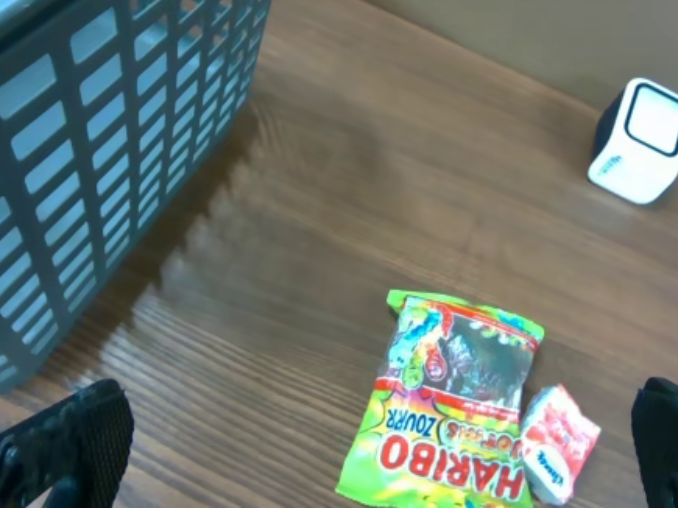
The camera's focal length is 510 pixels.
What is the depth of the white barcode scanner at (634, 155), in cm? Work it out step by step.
Actual size ≈ 13.9 cm
Opposite edges: (616, 192), (667, 89)
Size in the image = √((667 - 616)² + (192 - 89)²) = 115 px
Depth = focal length · actual size / size in the image = 510 · 13.9 / 115 = 61.6 cm
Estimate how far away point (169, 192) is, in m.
0.386
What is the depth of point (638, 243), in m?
0.575
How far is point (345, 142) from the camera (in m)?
0.531
